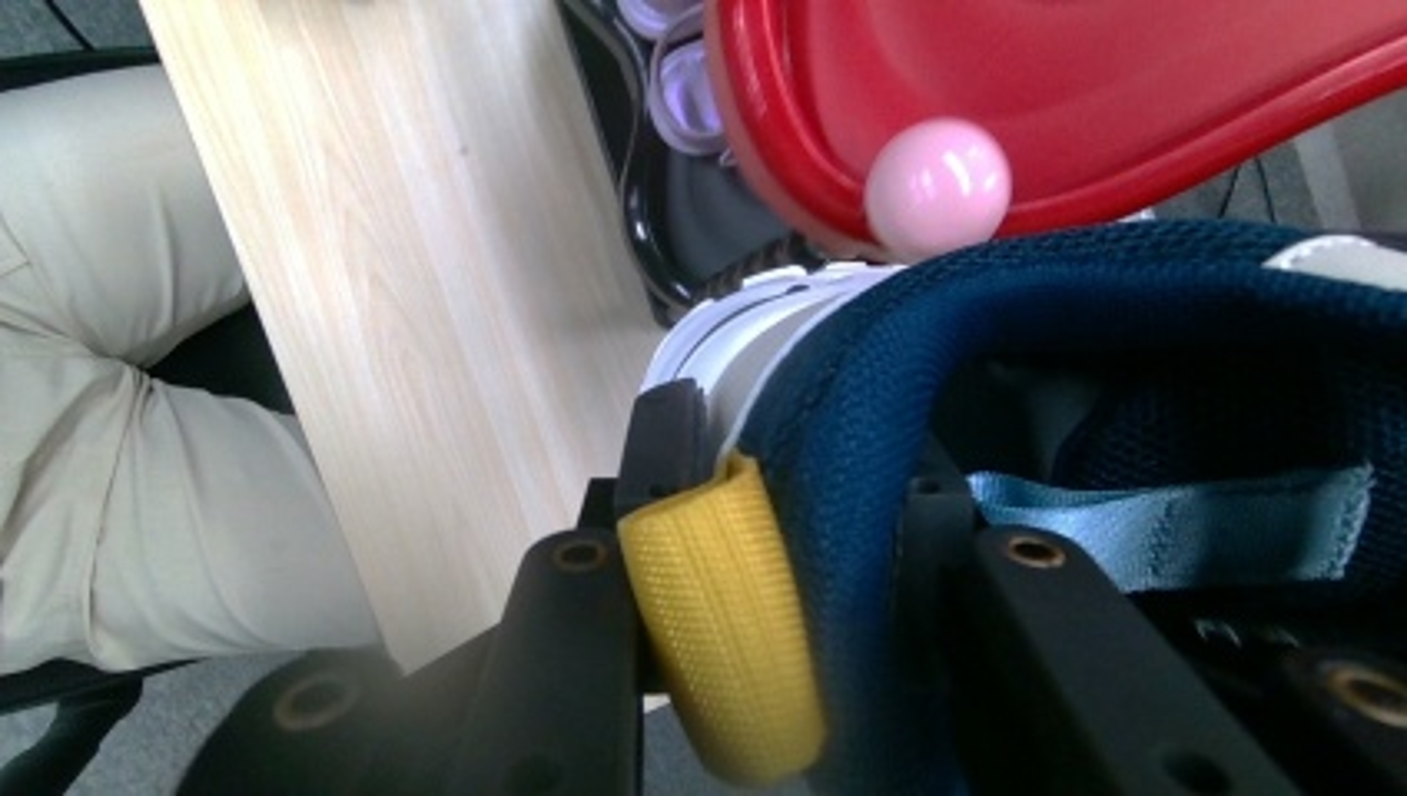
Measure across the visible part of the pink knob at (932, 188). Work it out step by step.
Actual span ≈ 3.1 cm
Edges: (867, 208), (1007, 166)
Span in the image = √((1007 − 867)² + (208 − 166)²) = 146 px
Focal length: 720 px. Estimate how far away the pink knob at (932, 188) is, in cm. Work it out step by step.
Depth = focal length × actual span ÷ span in the image = 720 × 3.1 ÷ 146 = 15.3 cm
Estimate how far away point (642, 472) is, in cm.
8.8
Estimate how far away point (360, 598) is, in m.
0.524
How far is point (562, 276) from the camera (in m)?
0.477
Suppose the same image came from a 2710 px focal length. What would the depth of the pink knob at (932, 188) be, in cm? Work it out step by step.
Depth = focal length × actual span ÷ span in the image = 2710 × 3.1 ÷ 146 = 57.5 cm
